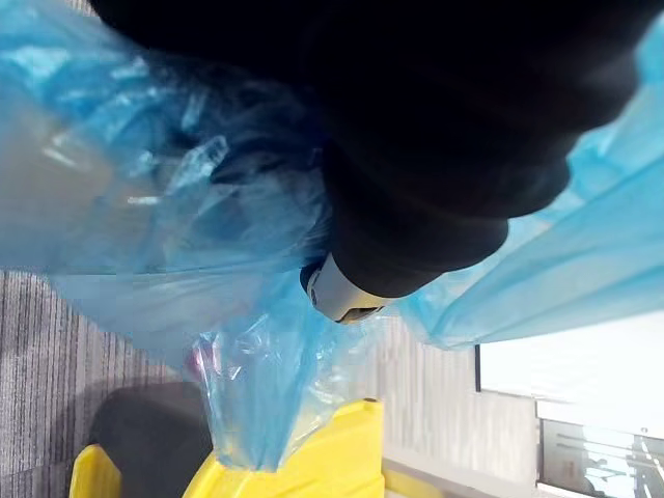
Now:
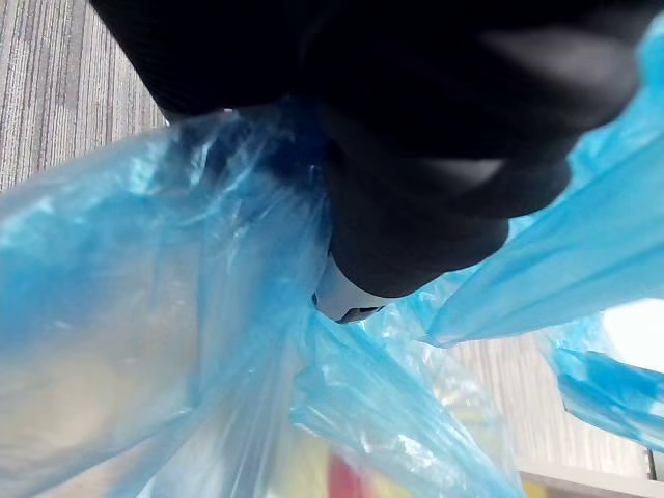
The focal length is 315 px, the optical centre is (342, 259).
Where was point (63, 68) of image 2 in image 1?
out of view
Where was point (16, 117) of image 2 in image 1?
out of view
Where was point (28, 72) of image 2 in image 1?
out of view
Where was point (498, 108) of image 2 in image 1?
on the gripper
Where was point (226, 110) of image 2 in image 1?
moved
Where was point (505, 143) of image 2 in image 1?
on the gripper
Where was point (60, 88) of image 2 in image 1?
out of view
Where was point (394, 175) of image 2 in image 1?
on the gripper
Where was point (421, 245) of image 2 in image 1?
on the gripper
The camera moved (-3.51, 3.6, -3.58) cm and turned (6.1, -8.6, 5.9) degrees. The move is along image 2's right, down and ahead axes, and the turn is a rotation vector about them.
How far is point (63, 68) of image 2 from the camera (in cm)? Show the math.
In image 1: out of view, so can't triangulate
Estimated depth ≈ 57.8 cm
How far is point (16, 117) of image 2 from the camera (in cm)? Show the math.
In image 1: out of view, so can't triangulate
Estimated depth ≈ 52.2 cm
